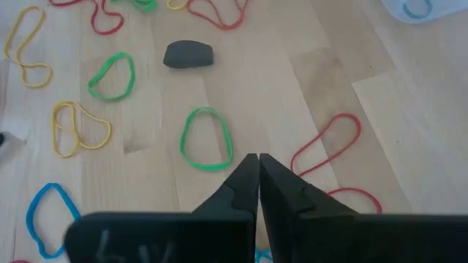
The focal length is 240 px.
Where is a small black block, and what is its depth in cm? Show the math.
Position in the image: (189, 54)
Edges: (165, 54), (213, 54)
Apparent size = 213 - 165 = 48 px
Physical size ≈ 5.0 cm
Depth = focal length · physical size / apparent size = 240 · 5.0 / 48 = 25.0 cm
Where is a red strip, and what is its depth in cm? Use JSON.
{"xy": [220, 24], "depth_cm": 27.7}
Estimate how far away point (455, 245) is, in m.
0.04
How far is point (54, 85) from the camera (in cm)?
27.8
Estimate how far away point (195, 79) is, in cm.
25.6
